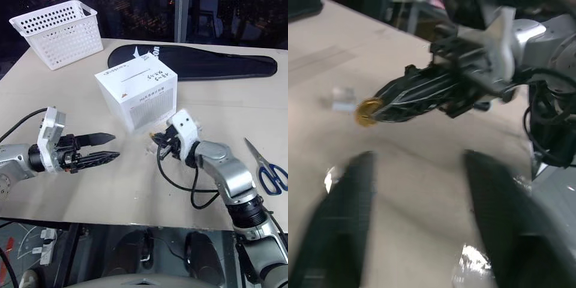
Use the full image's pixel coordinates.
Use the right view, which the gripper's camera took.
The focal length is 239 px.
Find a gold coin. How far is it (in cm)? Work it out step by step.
Position in the image: (365, 112)
Endpoints: (363, 126), (371, 97)
Size in pixels = √((371 − 363)² + (126 − 97)²) = 30 px
Real size ≈ 2.2 cm
Depth = focal length × real size / size in pixels = 239 × 2.2 / 30 = 17.5 cm
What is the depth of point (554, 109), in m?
0.265
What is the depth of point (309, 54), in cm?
40.6
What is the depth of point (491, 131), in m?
0.374
